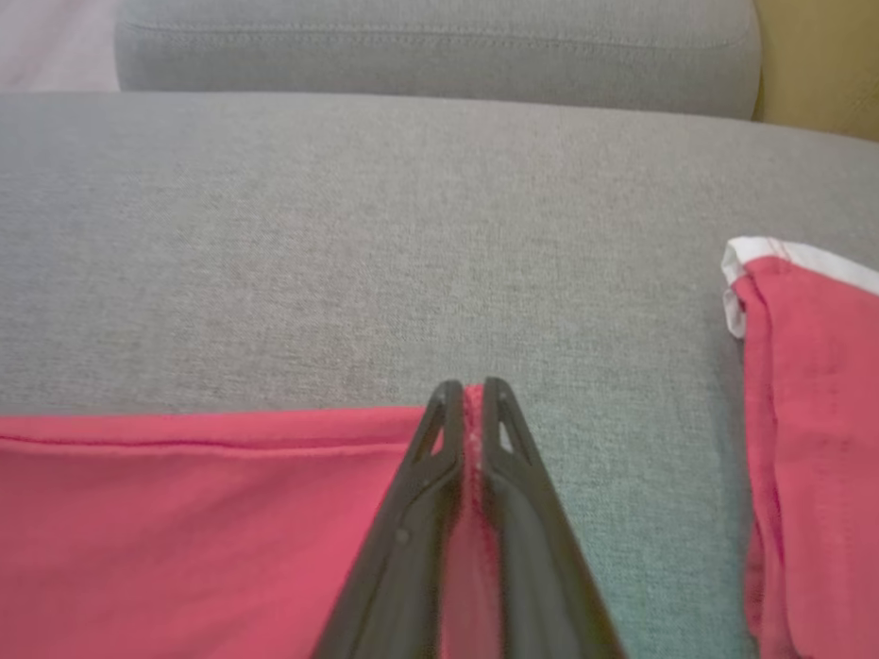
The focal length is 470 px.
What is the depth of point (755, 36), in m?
0.37
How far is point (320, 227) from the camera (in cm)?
19.8
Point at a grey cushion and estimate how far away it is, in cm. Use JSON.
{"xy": [592, 42], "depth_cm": 34.0}
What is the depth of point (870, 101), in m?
0.32
